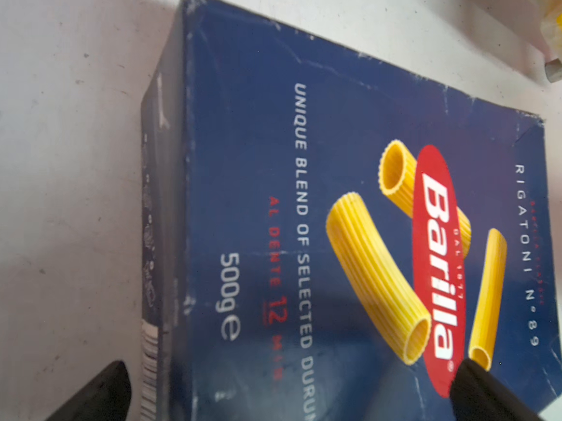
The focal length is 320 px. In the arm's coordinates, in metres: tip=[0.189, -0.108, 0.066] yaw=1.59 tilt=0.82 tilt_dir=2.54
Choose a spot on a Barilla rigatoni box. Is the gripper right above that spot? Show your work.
Barilla rigatoni box: at (349, 256)
Where the gripper would land: (287, 384)
Gap right in the image ≈ 0.018 m
Gap up in the image ≈ 0.034 m
Image right, in the arm's axes = (cos(yaw), sin(yaw)) = (cos(1.59), sin(1.59)) = (-0.019, 1.000)
Image up, in the arm's axes = (-sin(yaw), cos(yaw)) = (-1.000, -0.019)
Move = gap right × image right + gap up × image up = 0.018 × (-0.019, 1.000) + 0.034 × (-1.000, -0.019) = (-0.034, 0.017) m
Target = tip + move = (0.189, -0.108) + (-0.034, 0.017) = (0.155, -0.091) m
Length of the move = √((-0.034)² + 0.017²) = 0.038 m
Lined up (within 0.02 m)? 0.038 ≥ 0.02, so no
